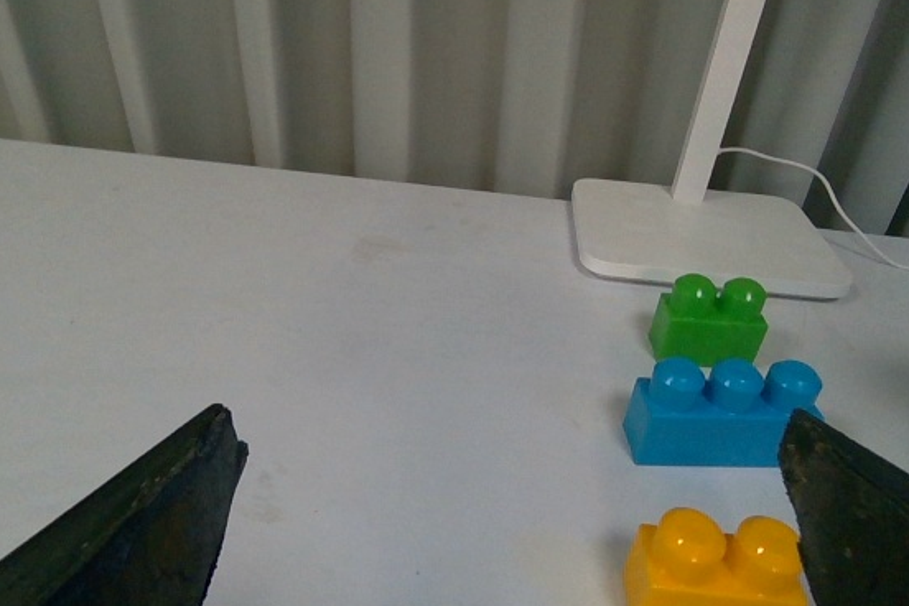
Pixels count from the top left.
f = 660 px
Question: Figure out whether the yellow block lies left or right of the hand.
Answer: right

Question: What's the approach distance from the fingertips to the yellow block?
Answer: 8.8 cm

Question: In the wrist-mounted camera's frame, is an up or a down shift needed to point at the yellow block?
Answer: down

